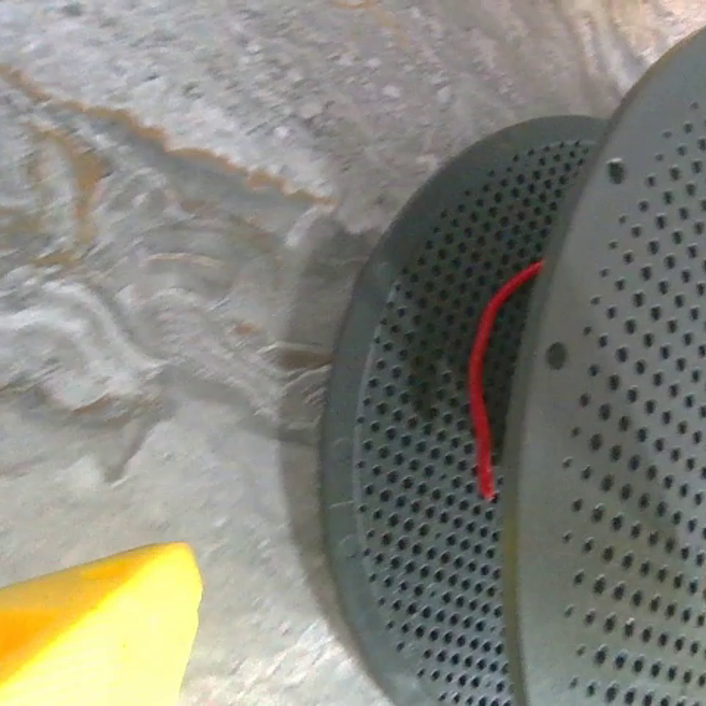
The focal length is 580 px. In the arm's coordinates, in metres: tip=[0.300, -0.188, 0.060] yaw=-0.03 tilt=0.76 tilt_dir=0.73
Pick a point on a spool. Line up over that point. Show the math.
Spool: at (669, 369)
Spot straight below the gripper: (449, 571)
Gap right in the image ≈ 0.027 m
Gap up in the image ≈ 0.033 m
Image right, in the arm's axes = (cos(yaw), sin(yaw)) = (cos(-0.03), sin(-0.03)) = (1.000, -0.030)
Image up, in the arm's axes = (-sin(yaw), cos(yaw)) = (0.030, 1.000)
Move = gap right · image right + gap up · image up = 0.027 · (1.000, -0.030) + 0.033 · (0.030, 1.000) = (0.028, 0.032) m
Target = tip + move = (0.300, -0.188) + (0.028, 0.032) = (0.328, -0.156) m
Length of the move = √(0.028² + 0.032²) = 0.043 m
Lined up before moving (within 0.02 m)? 0.043 ≥ 0.02, so no
